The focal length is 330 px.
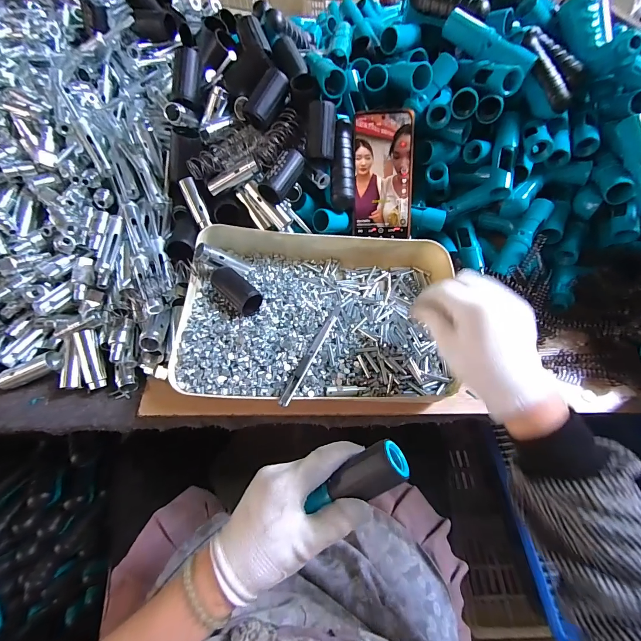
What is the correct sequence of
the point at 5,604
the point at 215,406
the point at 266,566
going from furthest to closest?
the point at 5,604, the point at 215,406, the point at 266,566

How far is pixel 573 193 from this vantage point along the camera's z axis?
47.0cm

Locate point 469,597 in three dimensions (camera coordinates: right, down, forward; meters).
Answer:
(0.253, 0.471, 0.561)

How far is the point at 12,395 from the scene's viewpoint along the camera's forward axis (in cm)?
39.4

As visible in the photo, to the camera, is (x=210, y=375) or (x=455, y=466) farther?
(x=455, y=466)

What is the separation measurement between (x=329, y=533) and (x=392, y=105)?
50.6cm

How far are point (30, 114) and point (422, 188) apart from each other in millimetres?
519

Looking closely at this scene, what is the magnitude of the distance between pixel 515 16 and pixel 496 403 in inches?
20.49

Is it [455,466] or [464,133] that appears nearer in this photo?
[464,133]

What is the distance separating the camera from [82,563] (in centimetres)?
58.0

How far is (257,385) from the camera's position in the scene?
357mm

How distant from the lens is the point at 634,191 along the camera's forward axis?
1.329 feet

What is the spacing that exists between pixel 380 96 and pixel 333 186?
0.15 metres

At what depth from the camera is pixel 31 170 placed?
1.350 feet

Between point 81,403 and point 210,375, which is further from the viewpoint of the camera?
point 81,403

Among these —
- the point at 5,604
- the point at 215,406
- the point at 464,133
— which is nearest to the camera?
the point at 215,406

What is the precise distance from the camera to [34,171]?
412 millimetres

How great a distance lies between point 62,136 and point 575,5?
676 millimetres

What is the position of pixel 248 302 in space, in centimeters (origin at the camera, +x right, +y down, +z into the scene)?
(-8.3, -2.1, 38.4)

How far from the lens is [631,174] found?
409mm

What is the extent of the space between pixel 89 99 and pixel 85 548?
0.71m

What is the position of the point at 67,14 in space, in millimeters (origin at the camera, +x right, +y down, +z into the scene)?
(-391, -473, 512)

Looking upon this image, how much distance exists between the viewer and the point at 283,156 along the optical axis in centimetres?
38.9
